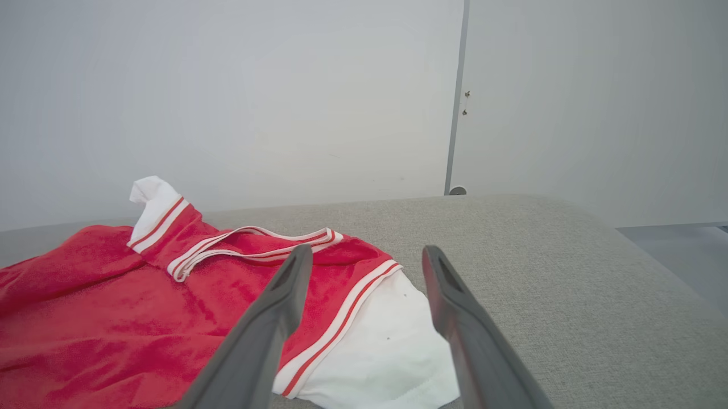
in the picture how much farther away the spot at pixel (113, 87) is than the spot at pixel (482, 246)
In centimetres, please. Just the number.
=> 18
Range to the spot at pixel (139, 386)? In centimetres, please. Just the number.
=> 19
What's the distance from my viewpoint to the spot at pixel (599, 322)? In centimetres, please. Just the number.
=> 23
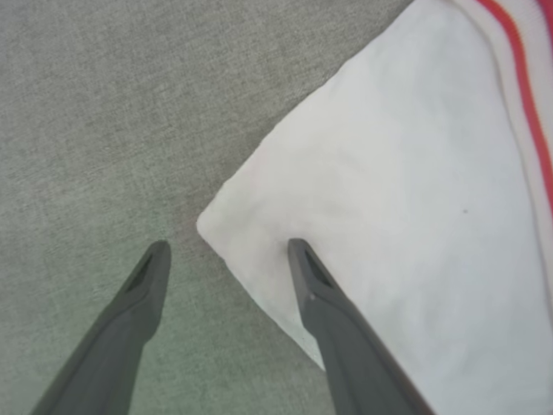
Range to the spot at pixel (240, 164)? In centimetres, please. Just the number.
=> 12
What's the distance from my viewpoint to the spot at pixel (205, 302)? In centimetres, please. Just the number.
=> 12
